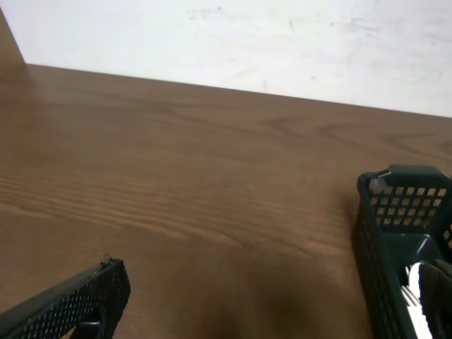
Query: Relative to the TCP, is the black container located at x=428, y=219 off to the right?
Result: Yep.
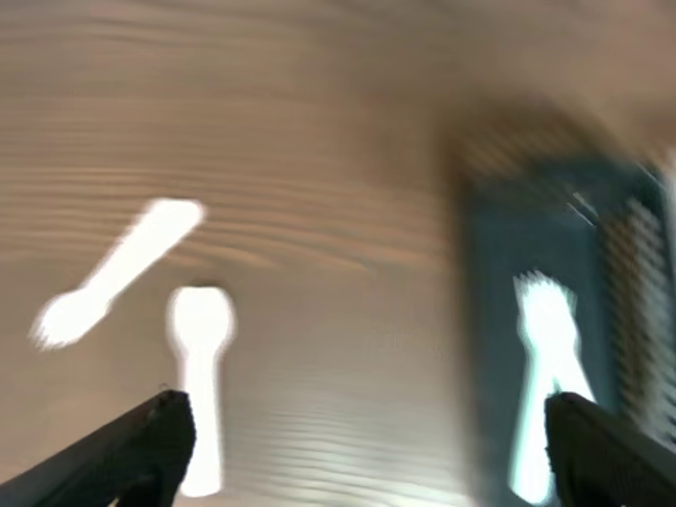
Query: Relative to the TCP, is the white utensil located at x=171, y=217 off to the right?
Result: Nope.
